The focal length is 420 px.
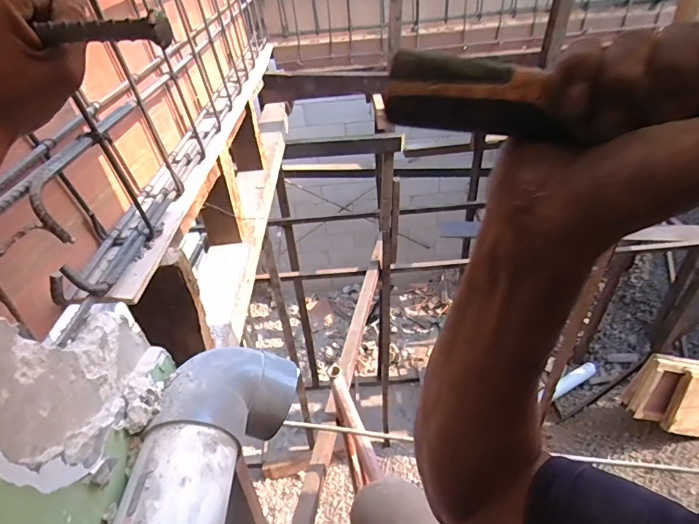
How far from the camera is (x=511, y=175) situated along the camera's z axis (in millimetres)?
200

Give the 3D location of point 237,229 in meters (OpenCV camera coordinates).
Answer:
(-0.282, -0.081, 1.068)

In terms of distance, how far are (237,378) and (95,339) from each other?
0.179 m

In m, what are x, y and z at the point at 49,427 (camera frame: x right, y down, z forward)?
(-0.287, 0.159, 0.407)

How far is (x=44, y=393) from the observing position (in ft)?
1.320

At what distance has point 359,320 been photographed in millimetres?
1823

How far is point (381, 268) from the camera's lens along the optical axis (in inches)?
86.62

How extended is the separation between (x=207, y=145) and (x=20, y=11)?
2.396 ft

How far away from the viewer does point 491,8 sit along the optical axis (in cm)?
193.6

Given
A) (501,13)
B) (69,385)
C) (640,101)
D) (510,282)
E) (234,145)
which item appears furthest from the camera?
(501,13)

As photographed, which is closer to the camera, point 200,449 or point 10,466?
point 10,466

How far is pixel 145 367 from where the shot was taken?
57.2 centimetres

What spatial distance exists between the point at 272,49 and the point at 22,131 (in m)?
1.832

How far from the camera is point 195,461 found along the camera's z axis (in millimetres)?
466

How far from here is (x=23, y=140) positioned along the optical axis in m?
0.542

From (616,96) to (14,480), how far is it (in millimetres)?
484

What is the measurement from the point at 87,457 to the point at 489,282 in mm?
444

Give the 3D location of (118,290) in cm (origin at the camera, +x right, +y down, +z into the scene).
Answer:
(-30.3, 3.7, 55.8)

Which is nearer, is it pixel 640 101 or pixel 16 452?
pixel 640 101

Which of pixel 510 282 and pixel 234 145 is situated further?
pixel 234 145

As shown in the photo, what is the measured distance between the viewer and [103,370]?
0.498m

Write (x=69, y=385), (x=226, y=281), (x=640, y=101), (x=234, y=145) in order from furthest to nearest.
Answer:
(x=234, y=145), (x=226, y=281), (x=69, y=385), (x=640, y=101)

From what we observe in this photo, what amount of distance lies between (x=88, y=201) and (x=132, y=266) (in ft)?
0.439
